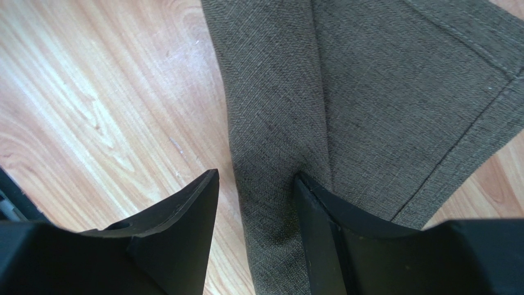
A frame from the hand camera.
Where does the cloth located at [373, 84] sit laterally compared with the fingertips? Report lengths in m. Reply in plain English.
=> To line the gripper up with the cloth located at [373, 84], it needs to move 0.063 metres to the right.
How much more must the gripper move forward for its fingers to be level with the cloth located at [373, 84]? Report lengths in m. Reply in plain English.
=> The axial distance from the jaws to the cloth located at [373, 84] is 0.035 metres.
